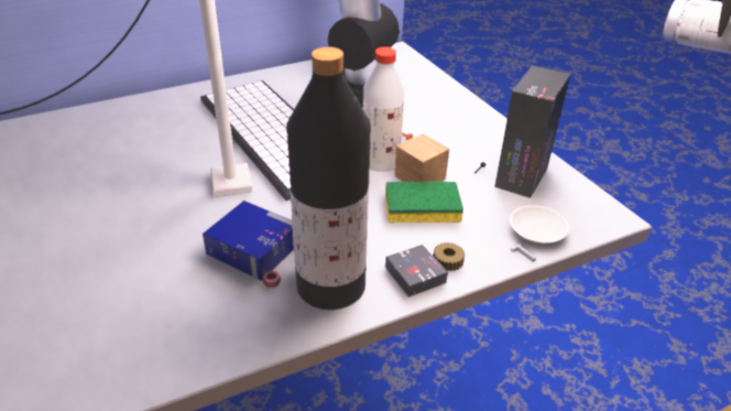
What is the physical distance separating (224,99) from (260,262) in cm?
24.4

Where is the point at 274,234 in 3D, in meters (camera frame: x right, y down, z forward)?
(-0.118, 0.037, 0.796)

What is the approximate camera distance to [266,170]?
3.123ft

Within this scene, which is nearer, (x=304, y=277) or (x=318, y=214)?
(x=318, y=214)

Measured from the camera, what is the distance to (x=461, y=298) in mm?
774

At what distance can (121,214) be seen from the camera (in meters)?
0.881

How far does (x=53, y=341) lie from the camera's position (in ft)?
2.286

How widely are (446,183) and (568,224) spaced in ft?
0.592

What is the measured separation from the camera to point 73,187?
36.55 inches

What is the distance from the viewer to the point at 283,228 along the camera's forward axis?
2.642ft

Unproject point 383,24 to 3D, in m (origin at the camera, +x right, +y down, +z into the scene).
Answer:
(0.032, -0.320, 1.091)

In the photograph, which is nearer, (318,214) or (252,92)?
(318,214)

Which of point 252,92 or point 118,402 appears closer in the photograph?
point 118,402

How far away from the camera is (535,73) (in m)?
0.895

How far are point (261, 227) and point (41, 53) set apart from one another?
59.7 centimetres

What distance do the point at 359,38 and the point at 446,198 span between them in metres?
0.355

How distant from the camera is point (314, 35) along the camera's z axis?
51.28 inches
